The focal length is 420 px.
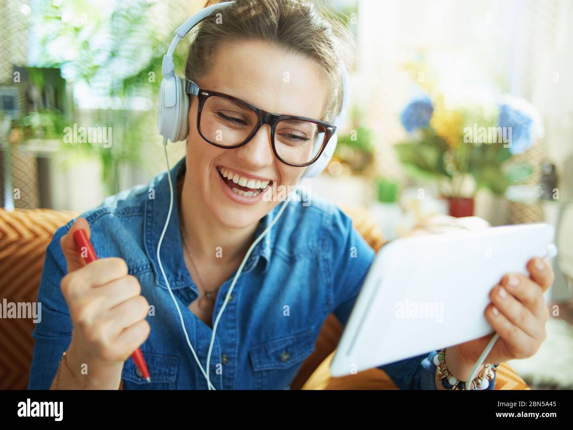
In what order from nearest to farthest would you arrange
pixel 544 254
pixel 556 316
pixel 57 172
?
pixel 544 254 < pixel 556 316 < pixel 57 172

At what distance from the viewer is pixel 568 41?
181cm

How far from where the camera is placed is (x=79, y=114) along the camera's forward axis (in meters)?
1.69

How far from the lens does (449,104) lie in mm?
1477

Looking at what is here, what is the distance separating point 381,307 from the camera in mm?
459

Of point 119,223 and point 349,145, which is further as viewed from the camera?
point 349,145

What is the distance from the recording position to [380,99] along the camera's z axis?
2.97 m

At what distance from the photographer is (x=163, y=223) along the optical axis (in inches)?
29.4

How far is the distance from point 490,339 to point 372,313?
0.81 feet

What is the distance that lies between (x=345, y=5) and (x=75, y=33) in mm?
954

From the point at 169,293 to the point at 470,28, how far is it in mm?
2628

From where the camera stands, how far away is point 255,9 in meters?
0.64

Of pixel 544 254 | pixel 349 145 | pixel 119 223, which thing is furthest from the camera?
pixel 349 145

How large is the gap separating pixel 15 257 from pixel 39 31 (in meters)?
1.08

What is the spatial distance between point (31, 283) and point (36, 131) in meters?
1.12

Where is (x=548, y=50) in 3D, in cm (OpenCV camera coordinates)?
(138, -87, 220)

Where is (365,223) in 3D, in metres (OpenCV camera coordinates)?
(0.19, 0.02, 1.01)

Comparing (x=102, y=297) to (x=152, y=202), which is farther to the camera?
(x=152, y=202)

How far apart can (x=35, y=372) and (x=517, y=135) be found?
1416mm

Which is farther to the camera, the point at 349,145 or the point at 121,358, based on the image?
the point at 349,145

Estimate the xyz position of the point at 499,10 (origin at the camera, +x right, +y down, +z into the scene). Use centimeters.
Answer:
(124, -119, 243)

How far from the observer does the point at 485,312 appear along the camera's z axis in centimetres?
56

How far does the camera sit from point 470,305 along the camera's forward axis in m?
0.54
